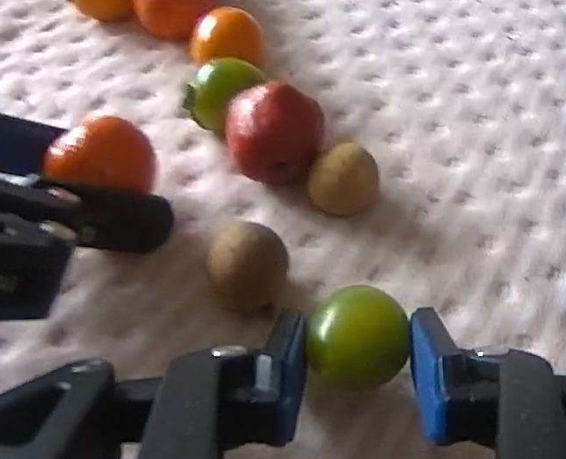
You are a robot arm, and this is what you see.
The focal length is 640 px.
- Length of the straight line joining the spot at pixel (258, 301) and the spot at pixel (541, 21), in cm? No need to be exact.
- 22 cm
- Compared with the spot at pixel (131, 158), is the spot at pixel (541, 21) closer to the camera?
- No
- Seen from the camera, which is farther off, the spot at pixel (8, 93) or the spot at pixel (458, 309)?
- The spot at pixel (8, 93)
- Check whether the distance from the camera to the spot at pixel (258, 301) exceeds 10 cm.
- Yes
- how far apart the spot at pixel (131, 158) and the spot at pixel (8, 93)
In cm, please. No need to be exact.
- 11 cm
- Please report the distance between the lens and the spot at pixel (450, 394). In cm, please. No need to be exact.
- 10 cm
- What's the depth to the spot at pixel (348, 192), in cm? No need to be exact.
- 21 cm
